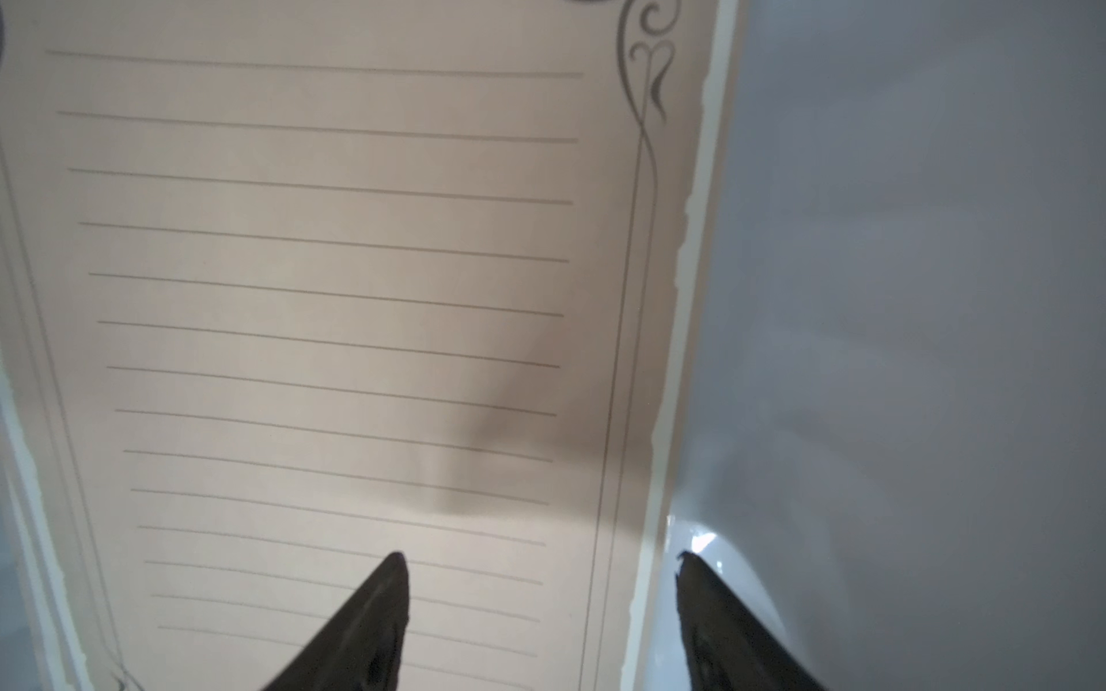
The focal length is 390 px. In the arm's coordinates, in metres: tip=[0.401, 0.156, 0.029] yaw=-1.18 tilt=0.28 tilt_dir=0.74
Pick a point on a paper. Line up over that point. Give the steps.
Paper: at (343, 238)
Going straight down, the gripper lands at: (547, 533)
Error right in the image ≈ -0.052 m
Error up in the image ≈ 0.074 m
Image right, in the arm's axes = (cos(yaw), sin(yaw)) = (cos(-1.18), sin(-1.18)) = (0.381, -0.925)
Image up, in the arm's axes = (-sin(yaw), cos(yaw)) = (0.925, 0.381)
Move = error right · image right + error up · image up = -0.052 · (0.381, -0.925) + 0.074 · (0.925, 0.381) = (0.049, 0.076) m
Goal = tip + move = (0.401, 0.156) + (0.049, 0.076) = (0.450, 0.232) m
Distance to move = √(0.049² + 0.076²) = 0.090 m
Lined up already (within 0.02 m)? 0.090 ≥ 0.02, so no
